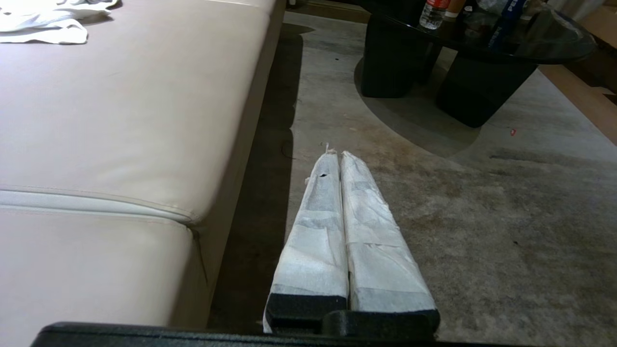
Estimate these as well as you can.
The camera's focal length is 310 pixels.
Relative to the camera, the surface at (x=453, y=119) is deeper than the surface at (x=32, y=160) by 1.0 m.
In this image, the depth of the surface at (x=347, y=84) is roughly 1.5 m.
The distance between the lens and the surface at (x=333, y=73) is 1.5 m.
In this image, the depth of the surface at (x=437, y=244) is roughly 0.9 m.
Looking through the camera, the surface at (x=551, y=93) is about 1.8 m away.
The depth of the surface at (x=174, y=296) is 0.3 m.
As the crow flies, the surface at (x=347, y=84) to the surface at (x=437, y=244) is 0.9 m.
